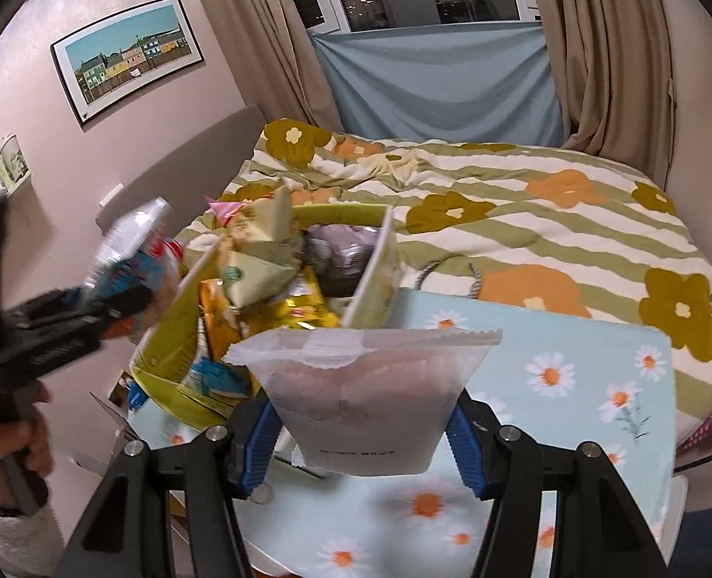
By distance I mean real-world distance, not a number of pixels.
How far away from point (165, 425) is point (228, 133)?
1.430m

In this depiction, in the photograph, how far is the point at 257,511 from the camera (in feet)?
0.818

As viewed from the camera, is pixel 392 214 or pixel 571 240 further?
pixel 571 240

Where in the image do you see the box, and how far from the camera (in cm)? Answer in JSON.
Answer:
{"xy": [166, 337], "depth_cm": 33.1}

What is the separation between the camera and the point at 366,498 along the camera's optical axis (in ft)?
0.793

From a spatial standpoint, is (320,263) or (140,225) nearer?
(140,225)

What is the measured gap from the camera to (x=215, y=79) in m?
1.208

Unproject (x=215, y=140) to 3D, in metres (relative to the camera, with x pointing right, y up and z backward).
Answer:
(-0.698, 0.739, -1.225)

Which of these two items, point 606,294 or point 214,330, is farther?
point 606,294

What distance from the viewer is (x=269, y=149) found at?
46.38 inches

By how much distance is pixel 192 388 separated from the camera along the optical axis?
1.007ft

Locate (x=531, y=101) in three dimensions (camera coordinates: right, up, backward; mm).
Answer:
(825, 904, -1023)

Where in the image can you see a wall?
[94, 163]

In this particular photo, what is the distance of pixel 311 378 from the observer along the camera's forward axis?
8.7 centimetres

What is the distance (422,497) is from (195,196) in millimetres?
1392

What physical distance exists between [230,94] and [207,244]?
3.574 feet

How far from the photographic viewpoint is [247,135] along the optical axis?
1377mm

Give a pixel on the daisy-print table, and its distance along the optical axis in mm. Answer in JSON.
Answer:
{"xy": [577, 357], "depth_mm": 270}

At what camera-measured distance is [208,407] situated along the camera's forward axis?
30.2 centimetres

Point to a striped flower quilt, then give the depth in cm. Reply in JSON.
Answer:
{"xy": [529, 221], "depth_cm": 67.2}

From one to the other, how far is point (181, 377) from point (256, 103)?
1635mm
